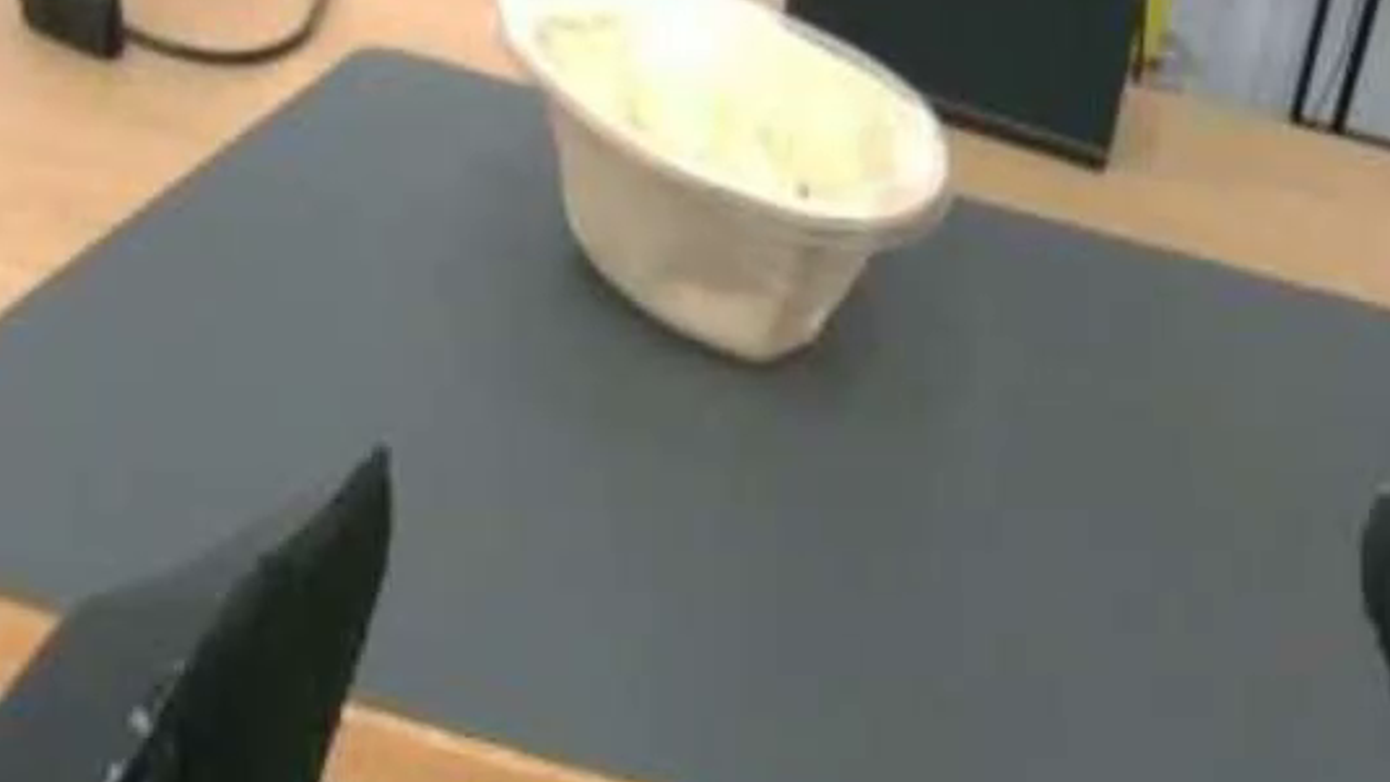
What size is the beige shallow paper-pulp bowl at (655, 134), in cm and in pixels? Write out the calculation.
Physical size: about 14.0 cm
Edge pixels: (529, 71), (882, 248)
Size in pixels = sqrt((882 - 529)^2 + (248 - 71)^2) = 395 px
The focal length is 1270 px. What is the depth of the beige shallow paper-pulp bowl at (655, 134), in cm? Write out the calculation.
Distance = focal length * physical size / size in pixels = 1270 * 14.0 / 395 = 45.0 cm
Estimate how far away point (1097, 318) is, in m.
0.571
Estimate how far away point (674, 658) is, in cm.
36.4
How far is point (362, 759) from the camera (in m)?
0.337
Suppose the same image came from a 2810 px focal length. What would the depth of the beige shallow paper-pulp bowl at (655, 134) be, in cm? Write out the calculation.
Distance = focal length * physical size / size in pixels = 2810 * 14.0 / 395 = 99.6 cm
